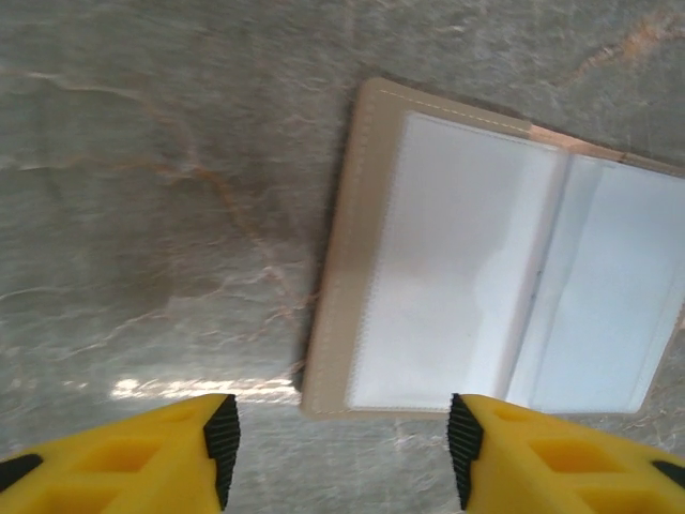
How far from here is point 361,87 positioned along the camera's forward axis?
0.396ft

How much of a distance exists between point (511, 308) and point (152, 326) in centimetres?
11.5

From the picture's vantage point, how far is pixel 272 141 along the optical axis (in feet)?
0.387

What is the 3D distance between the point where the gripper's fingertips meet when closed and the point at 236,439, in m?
0.025

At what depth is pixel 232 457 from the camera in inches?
3.63

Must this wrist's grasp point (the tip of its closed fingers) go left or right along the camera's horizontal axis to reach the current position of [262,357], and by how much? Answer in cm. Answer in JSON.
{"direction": "left", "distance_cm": 2.5}

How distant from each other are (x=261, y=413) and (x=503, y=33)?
0.468 feet

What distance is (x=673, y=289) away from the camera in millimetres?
168

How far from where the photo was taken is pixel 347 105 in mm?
121

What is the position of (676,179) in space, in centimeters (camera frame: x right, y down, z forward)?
(12.8, -3.0, 15.7)

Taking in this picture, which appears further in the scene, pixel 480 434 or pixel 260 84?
pixel 260 84

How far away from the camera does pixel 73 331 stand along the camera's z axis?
115mm

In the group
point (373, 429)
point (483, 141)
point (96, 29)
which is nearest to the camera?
point (96, 29)

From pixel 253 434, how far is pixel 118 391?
0.144ft

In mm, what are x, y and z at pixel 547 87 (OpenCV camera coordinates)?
(69, -56, 138)

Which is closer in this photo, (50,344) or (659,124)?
(50,344)

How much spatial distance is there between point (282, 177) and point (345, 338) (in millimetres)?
52

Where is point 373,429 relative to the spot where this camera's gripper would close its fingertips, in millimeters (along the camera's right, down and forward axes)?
(12, 27, 57)

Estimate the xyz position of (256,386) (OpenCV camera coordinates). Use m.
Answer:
(-0.026, 0.041, 0.134)

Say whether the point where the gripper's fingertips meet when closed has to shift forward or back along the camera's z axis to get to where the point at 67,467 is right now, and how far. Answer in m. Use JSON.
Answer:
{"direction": "back", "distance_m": 0.032}

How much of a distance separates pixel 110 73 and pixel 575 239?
5.91 inches

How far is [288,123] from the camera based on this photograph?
118mm

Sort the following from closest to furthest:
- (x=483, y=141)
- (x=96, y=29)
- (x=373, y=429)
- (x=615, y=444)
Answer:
1. (x=615, y=444)
2. (x=96, y=29)
3. (x=483, y=141)
4. (x=373, y=429)

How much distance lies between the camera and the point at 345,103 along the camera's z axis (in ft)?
0.397

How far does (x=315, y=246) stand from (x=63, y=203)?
0.068 meters

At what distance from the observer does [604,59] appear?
0.142m

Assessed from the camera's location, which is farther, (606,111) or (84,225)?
(606,111)
